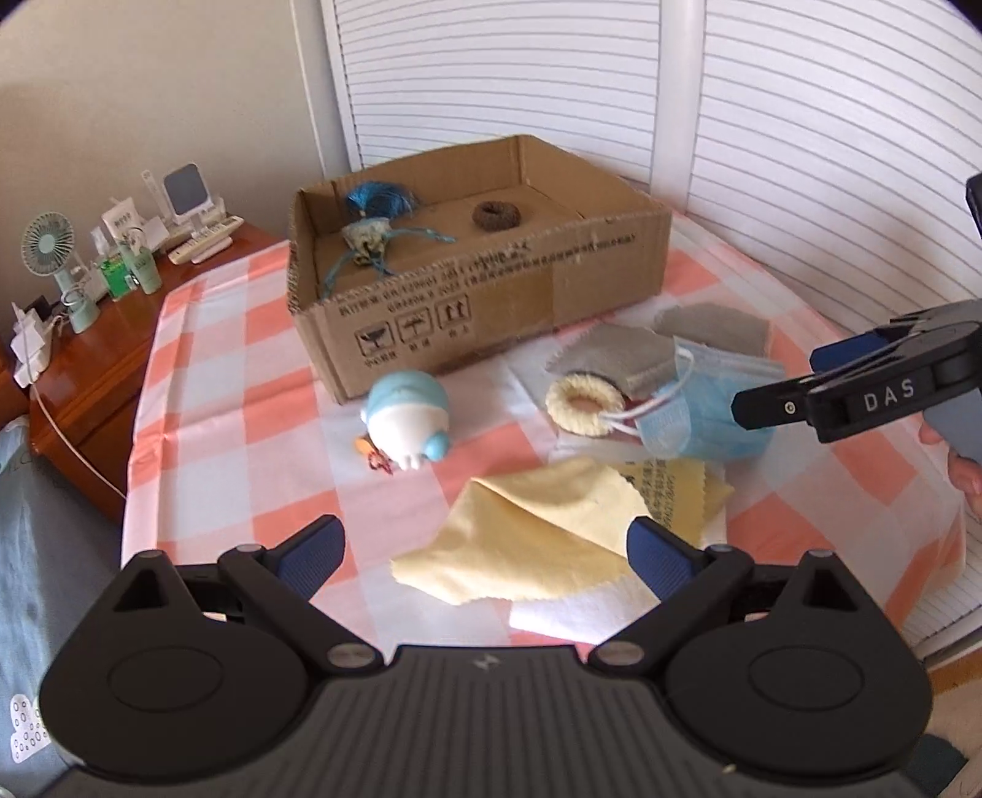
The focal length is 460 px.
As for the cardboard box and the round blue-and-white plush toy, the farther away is the cardboard box.
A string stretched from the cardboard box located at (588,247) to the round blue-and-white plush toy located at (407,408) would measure 0.150 m.
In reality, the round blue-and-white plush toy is 0.045 m wide.
